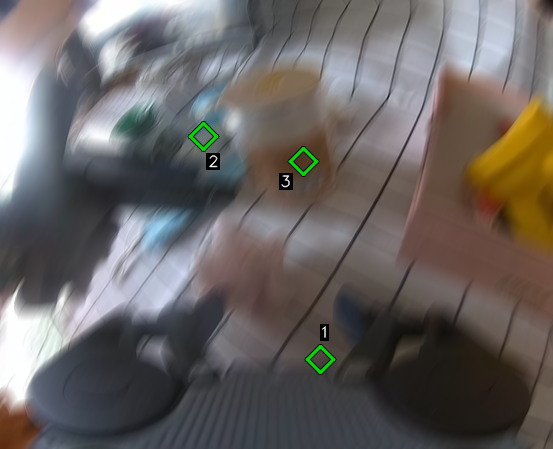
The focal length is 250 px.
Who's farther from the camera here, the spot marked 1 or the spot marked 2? the spot marked 2
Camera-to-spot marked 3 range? 17.8 cm
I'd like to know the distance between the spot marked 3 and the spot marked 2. 17.0 cm
